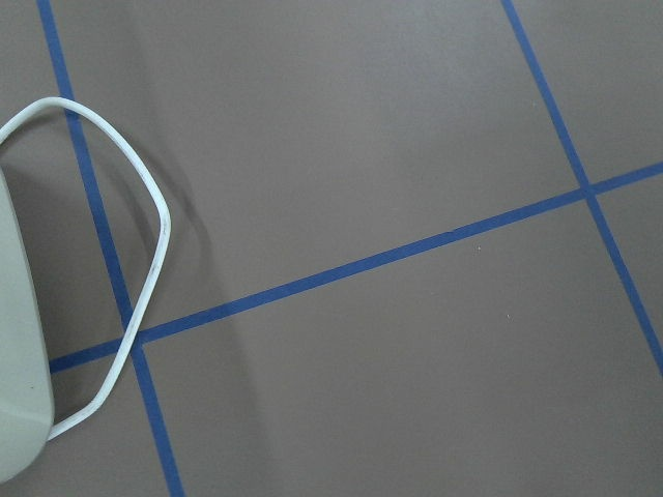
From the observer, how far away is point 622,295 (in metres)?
0.420

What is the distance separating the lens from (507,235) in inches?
16.54

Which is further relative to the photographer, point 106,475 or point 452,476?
point 452,476

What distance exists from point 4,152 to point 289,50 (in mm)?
254

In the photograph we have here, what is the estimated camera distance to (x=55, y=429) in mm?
351

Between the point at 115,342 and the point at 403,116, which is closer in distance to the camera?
the point at 115,342

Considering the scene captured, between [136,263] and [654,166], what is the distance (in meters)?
0.469

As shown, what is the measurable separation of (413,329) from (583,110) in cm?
26.3

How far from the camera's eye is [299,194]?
410 mm

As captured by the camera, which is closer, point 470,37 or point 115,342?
point 115,342

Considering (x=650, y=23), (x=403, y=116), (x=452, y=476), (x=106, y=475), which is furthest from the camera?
(x=650, y=23)

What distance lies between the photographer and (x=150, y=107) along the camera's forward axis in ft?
1.347

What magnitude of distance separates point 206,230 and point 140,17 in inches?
7.97

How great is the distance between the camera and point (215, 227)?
39.8 cm

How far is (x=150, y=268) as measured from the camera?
36.9cm

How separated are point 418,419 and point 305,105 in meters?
0.283

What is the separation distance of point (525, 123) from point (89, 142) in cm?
38.3

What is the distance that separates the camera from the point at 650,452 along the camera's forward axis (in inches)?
15.70

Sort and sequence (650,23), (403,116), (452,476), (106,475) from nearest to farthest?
(106,475) < (452,476) < (403,116) < (650,23)

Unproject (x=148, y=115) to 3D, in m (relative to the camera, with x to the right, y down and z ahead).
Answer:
(-0.156, -0.115, 0.409)

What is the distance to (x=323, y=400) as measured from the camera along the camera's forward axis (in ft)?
1.255

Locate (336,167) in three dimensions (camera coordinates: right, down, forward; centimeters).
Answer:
(0.4, -7.2, 41.7)

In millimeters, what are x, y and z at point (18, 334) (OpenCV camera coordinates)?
(-220, 59, 337)
